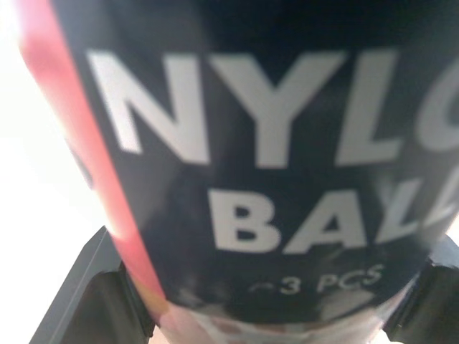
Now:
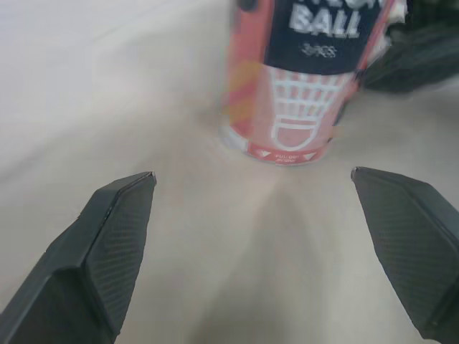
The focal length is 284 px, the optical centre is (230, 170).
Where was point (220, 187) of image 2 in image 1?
out of view
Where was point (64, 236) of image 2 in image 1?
on the gripper
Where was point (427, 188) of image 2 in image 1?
on the gripper
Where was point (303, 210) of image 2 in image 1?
out of view
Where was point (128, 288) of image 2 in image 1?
on the gripper
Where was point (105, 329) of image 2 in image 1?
on the gripper
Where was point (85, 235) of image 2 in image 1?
on the gripper
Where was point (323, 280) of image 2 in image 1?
out of view
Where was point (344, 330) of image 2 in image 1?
out of view
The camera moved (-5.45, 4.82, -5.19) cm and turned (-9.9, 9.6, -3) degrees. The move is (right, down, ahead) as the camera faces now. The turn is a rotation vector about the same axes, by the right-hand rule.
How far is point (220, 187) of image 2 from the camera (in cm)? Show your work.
Match in image 1: out of view, so can't triangulate
Depth by eye: about 15.3 cm
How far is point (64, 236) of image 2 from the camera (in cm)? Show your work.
Match in image 1: it moves with the camera, so can't triangulate
Depth by eye: about 6.0 cm
